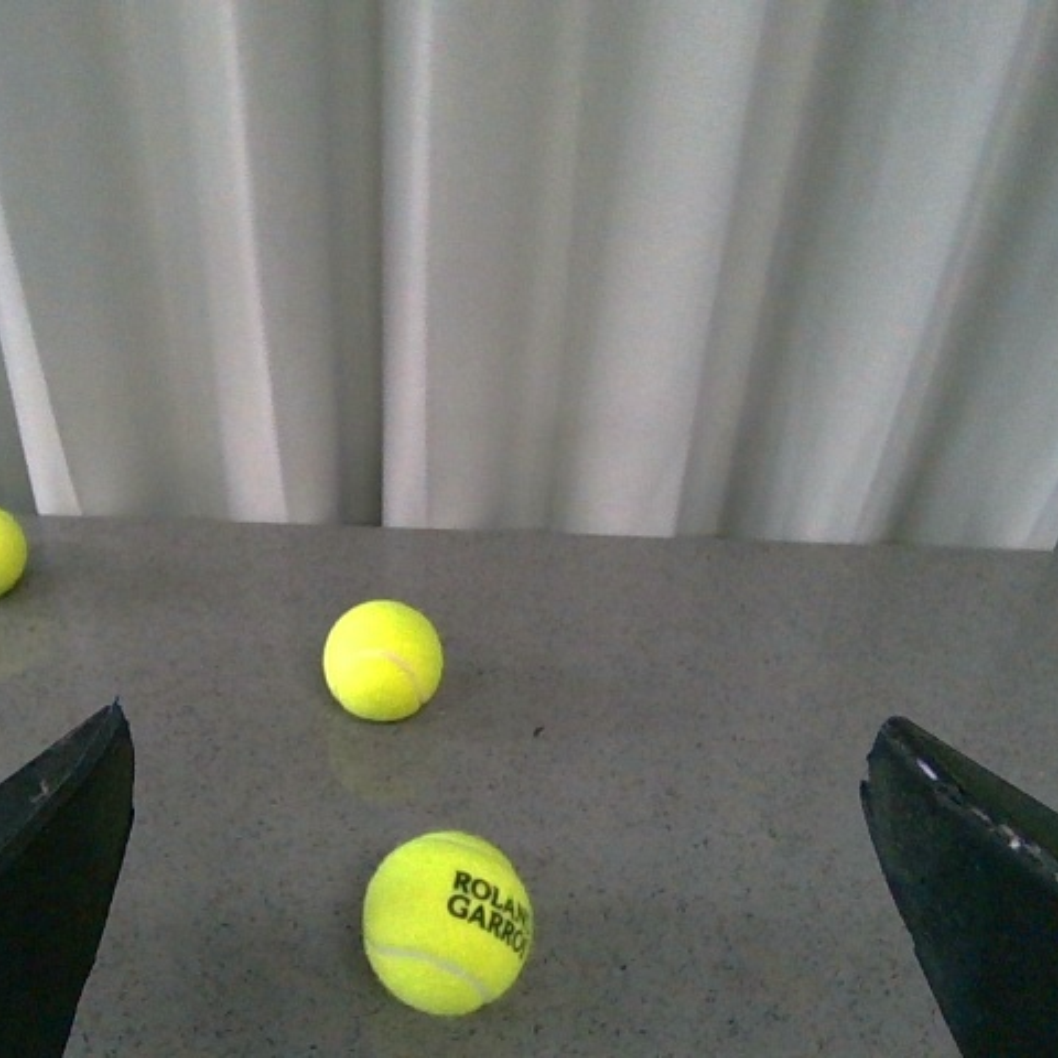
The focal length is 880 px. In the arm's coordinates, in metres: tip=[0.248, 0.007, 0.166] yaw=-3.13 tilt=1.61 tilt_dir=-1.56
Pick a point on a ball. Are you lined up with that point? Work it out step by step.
Ball: at (448, 922)
Going straight down, the gripper lands: below the picture
Gap right in the picture ~ 0.001 m
Gap up in the picture ~ 0.145 m
Picture right, in the arm's axes = (cos(yaw), sin(yaw)) = (cos(-3.13), sin(-3.13)) = (-1.000, -0.012)
Picture up, in the arm's axes = (-sin(yaw), cos(yaw)) = (0.012, -1.000)
Move = gap right * picture right + gap up * picture up = 0.001 * (-1.000, -0.012) + 0.145 * (0.012, -1.000) = (0.001, -0.145) m
Goal = tip + move = (0.248, 0.007) + (0.001, -0.145) = (0.249, -0.138) m
Distance to move = sqrt(0.001**2 + (-0.145)**2) = 0.145 m
Lined up (within 0.02 m)? 0.145 >= 0.02, so no
